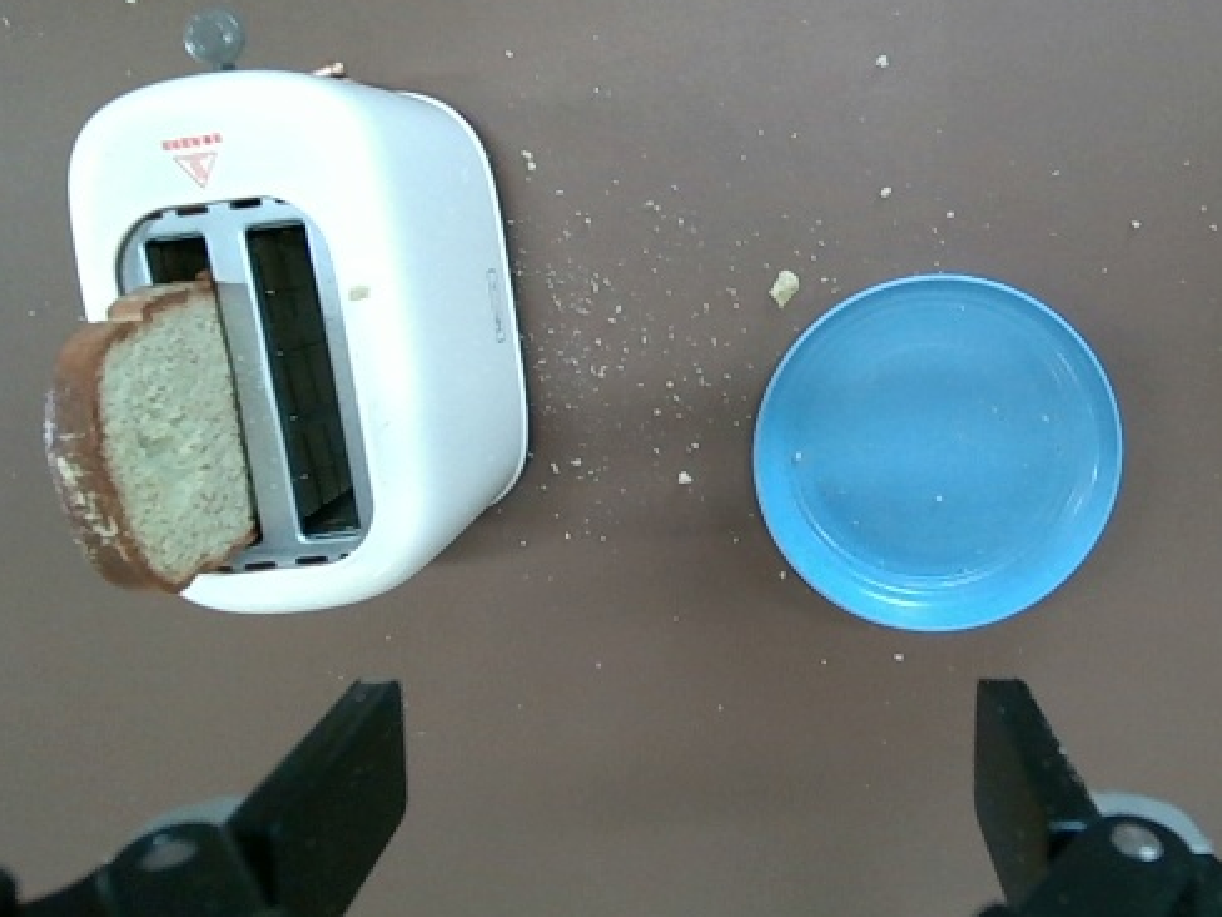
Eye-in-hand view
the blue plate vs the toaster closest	The toaster.
